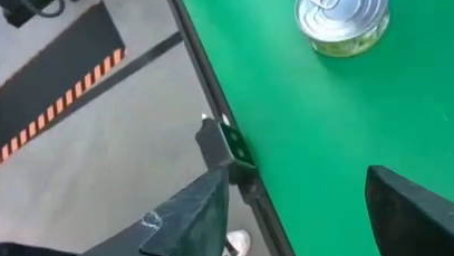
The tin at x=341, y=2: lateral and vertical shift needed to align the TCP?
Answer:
2 in right and 2 in up
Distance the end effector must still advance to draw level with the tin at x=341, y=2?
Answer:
10 in
